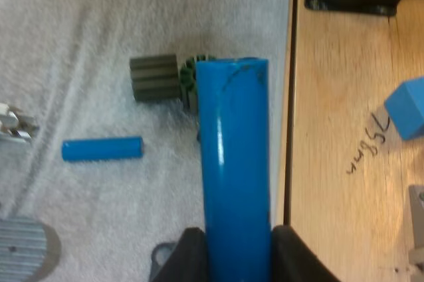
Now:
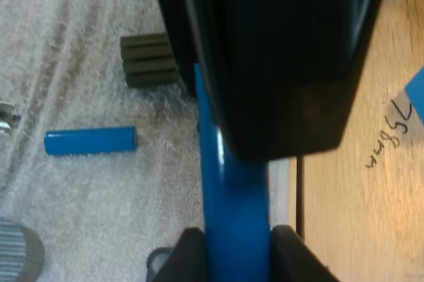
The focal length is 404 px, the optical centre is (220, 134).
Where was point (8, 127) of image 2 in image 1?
[28, 136]
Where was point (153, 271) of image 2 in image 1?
[157, 264]
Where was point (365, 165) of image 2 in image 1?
[346, 171]
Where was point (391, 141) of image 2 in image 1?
[370, 150]
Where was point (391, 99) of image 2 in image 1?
[371, 113]
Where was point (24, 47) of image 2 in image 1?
[42, 65]
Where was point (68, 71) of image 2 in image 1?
[82, 87]
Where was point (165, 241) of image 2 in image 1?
[167, 237]
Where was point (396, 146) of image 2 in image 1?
[374, 154]
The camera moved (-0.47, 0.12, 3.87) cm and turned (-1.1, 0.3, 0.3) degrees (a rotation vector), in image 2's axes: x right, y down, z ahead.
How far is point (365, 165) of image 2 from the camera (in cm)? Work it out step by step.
Same point in image 1: (346, 171)
Lens distortion: small
Without the rotation = (346, 171) rotated by (1.1, -0.3, -0.3) degrees = (344, 162)
Disparity in x = 344 - 365 = -21 px
Pixels from centre = 344 - 220 = 124 px
Depth = (focal length * move right - pixels from centre * move ahead) / disparity = (404 * (-0.47) - 124 * 3.87) / (-21) = (-189.88 - 479.88) / (-21) = -669.76 / (-21) = 31.9 cm
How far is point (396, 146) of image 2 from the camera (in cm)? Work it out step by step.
Same point in image 1: (374, 154)
Lens distortion: small
Without the rotation = (374, 154) rotated by (1.1, -0.3, -0.3) degrees = (372, 145)
Disparity in x = 372 - 396 = -24 px
Pixels from centre = 372 - 220 = 152 px
Depth = (focal length * move right - pixels from centre * move ahead) / disparity = (404 * (-0.47) - 152 * 3.87) / (-24) = (-189.88 - 588.24) / (-24) = -778.12 / (-24) = 32.4 cm
